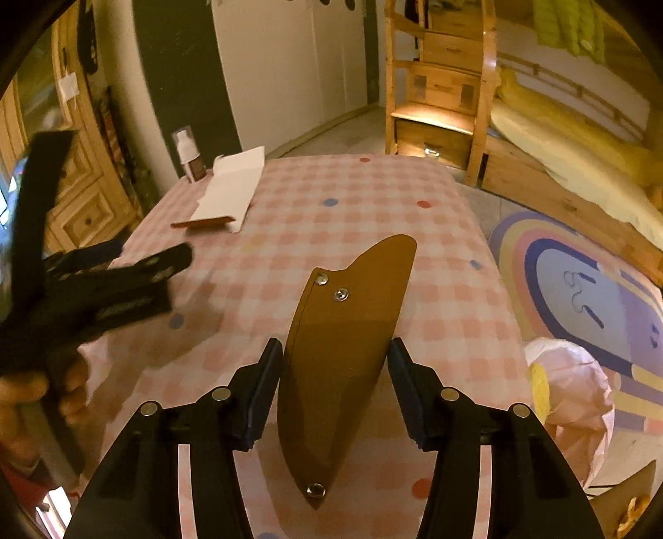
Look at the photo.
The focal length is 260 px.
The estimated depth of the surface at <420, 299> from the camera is 6.9in.
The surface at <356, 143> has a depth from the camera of 57.2in.
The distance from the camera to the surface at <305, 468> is 3.4in.
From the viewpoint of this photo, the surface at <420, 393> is 3.0in away.
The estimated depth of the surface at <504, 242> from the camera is 31.6in.
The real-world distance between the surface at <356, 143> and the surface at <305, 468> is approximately 66.1in.
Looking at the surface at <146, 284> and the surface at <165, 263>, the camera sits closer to the surface at <146, 284>.
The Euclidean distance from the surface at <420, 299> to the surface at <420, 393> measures 4.2in.
